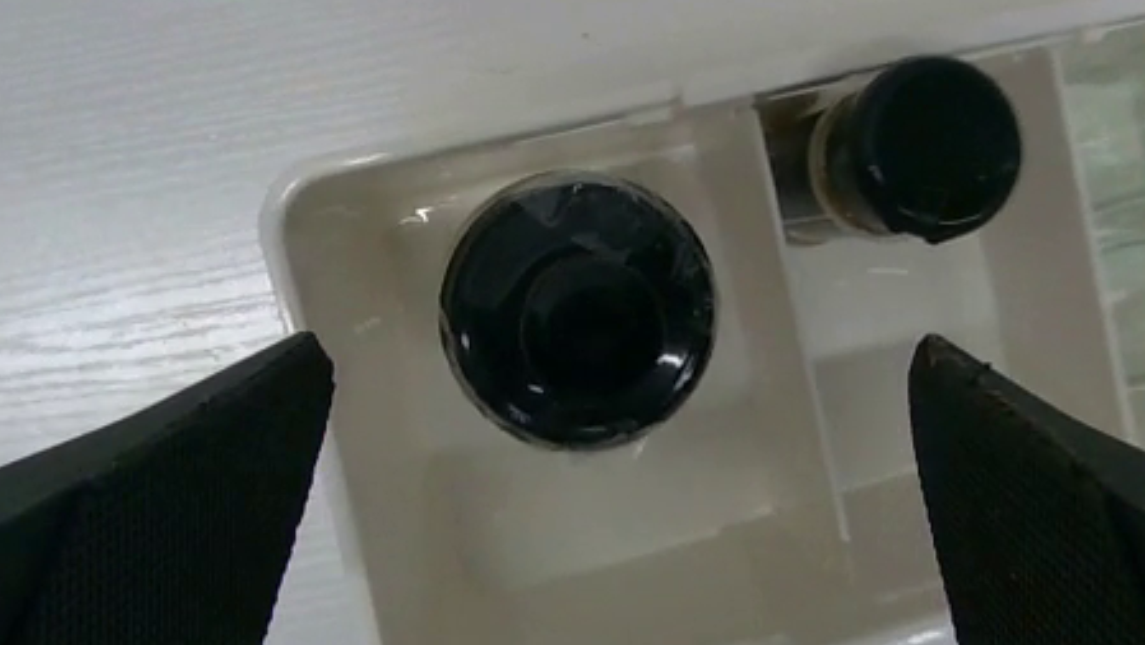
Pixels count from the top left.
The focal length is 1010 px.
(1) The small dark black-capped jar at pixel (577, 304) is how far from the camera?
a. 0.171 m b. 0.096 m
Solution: a
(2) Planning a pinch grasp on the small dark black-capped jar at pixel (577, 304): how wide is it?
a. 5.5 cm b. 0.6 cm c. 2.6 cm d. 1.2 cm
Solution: a
